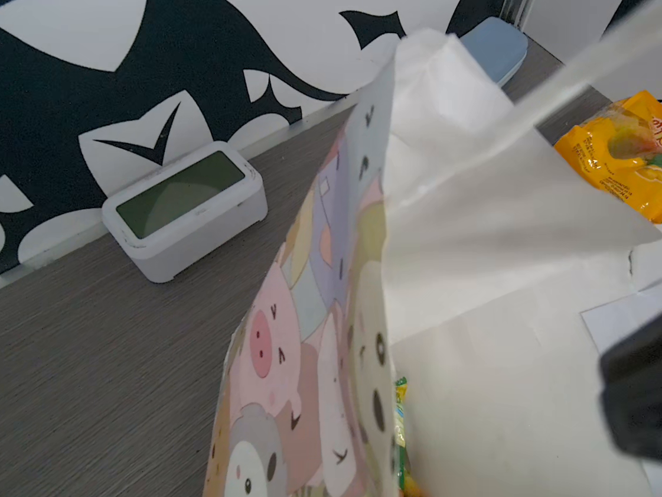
I want the one farther from the camera, the yellow-orange snack located at <636, 150> or the white digital clock located at <195, 202>.
=> The yellow-orange snack.
Work out how long the white digital clock located at <195, 202> is.
=> 0.134 m.
